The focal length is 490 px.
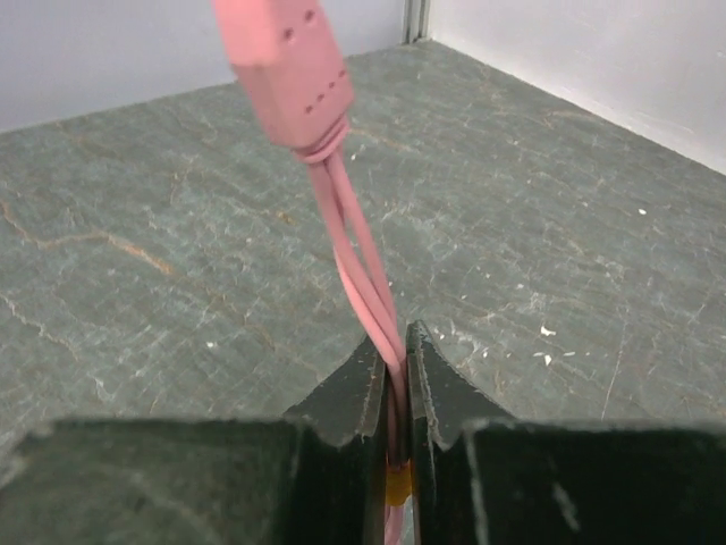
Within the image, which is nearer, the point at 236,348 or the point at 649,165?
the point at 236,348

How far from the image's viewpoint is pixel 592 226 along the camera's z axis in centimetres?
42.9

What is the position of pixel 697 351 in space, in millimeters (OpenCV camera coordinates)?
(237, 56, 326)

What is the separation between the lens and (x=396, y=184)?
0.468 meters

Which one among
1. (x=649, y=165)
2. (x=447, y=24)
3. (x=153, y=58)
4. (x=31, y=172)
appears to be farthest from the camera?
(x=447, y=24)

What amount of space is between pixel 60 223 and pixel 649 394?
45.7 cm

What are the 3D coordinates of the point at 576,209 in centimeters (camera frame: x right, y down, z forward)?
(20.2, -6.0, 44.8)

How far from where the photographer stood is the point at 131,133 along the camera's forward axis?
20.58 inches

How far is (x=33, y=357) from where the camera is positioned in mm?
316

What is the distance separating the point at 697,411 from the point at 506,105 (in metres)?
0.440

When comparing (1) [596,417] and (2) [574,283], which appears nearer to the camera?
(1) [596,417]

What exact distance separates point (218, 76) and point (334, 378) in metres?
0.692

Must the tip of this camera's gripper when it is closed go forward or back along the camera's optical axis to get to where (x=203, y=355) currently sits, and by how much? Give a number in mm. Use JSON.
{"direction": "forward", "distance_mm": 170}

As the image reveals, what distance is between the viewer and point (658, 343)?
13.00 inches

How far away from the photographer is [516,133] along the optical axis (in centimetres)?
55.6

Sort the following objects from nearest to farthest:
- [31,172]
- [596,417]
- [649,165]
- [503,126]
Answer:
[596,417]
[31,172]
[649,165]
[503,126]

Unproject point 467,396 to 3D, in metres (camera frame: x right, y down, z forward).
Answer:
(0.019, 0.022, 0.087)

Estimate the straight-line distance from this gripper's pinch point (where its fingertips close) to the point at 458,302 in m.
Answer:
0.216

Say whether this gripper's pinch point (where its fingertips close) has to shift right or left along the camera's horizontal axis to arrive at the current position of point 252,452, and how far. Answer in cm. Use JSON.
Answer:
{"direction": "left", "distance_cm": 1.8}

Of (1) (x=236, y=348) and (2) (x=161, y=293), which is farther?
(2) (x=161, y=293)

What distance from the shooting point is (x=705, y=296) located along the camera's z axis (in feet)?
1.198

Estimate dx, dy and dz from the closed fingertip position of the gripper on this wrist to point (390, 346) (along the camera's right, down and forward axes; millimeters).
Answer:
(-4, 0, -36)

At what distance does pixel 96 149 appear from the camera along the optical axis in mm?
498

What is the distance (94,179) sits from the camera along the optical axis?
459mm

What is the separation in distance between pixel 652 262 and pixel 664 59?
0.982ft

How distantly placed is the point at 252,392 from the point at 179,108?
15.55 inches

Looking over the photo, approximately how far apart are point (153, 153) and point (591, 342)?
16.97 inches
